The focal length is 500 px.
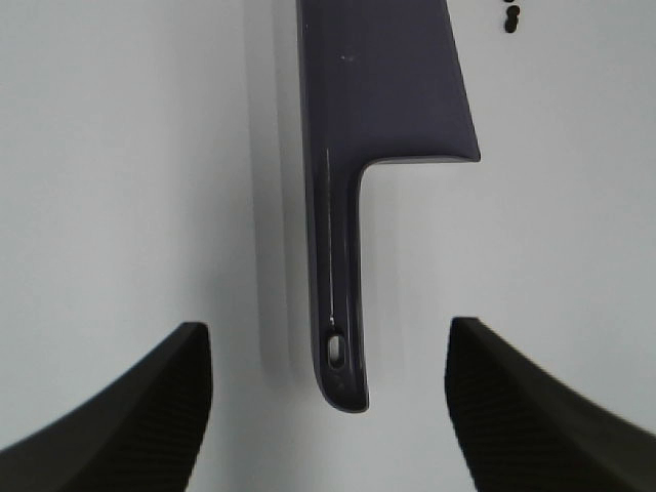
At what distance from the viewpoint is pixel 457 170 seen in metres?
0.329

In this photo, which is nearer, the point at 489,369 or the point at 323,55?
the point at 489,369

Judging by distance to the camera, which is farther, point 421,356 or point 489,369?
point 421,356

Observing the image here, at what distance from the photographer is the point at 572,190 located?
13.70 inches

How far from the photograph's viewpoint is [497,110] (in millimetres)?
335

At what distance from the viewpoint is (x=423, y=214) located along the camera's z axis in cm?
32.4

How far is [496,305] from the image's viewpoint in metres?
0.336

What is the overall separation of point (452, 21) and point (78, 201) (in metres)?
0.250

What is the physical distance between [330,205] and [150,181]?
0.105m

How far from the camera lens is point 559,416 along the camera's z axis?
0.077 metres

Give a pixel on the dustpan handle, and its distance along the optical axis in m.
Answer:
(343,298), 0.311 m

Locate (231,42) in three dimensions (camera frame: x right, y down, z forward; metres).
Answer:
(-0.055, -0.105, 0.296)

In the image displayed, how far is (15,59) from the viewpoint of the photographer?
0.888 feet

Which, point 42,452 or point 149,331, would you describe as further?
point 149,331

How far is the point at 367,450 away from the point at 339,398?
0.039m

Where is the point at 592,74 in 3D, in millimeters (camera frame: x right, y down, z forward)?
(183, -103, 351)

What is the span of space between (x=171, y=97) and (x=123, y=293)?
113 millimetres

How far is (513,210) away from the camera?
0.338 m
